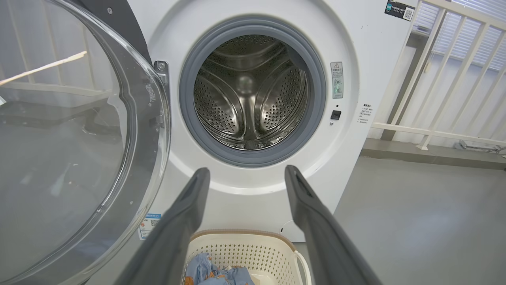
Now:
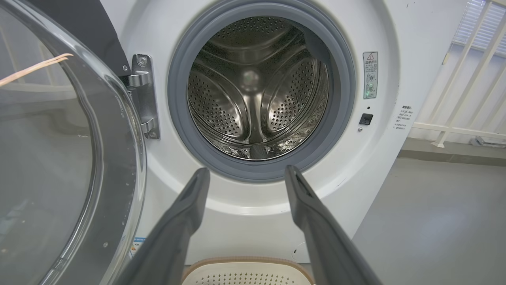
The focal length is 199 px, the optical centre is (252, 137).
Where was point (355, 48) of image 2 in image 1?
[324, 59]
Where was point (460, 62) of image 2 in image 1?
[440, 71]
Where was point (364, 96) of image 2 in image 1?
[333, 97]
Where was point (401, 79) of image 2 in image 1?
[360, 83]
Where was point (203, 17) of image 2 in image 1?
[209, 35]
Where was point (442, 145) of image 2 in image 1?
[425, 147]
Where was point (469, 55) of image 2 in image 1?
[448, 64]
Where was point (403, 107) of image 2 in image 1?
[364, 105]
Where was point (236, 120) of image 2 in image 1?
[233, 119]
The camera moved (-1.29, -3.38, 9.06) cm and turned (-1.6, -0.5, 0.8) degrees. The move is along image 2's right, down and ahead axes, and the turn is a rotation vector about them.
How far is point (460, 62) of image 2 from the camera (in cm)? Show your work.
In image 1: (440, 71)
Lens distortion: too large to triangulate
Estimated depth: about 102.1 cm
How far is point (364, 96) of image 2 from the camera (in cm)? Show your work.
In image 1: (333, 97)
Lens distortion: small
Corrected for the turn = (333, 97) rotated by (1.6, 0.5, -0.8) degrees = (335, 90)
Shift in x = 335 - 364 = -29 px
Pixels from centre = 335 - 252 = 83 px
Depth = (focal length * move right - pixels from centre * move ahead) / shift = (199 * (-1.29) - 83 * 9.06) / (-29) = (-256.71 - 751.98) / (-29) = -1008.69 / (-29) = 34.8 cm
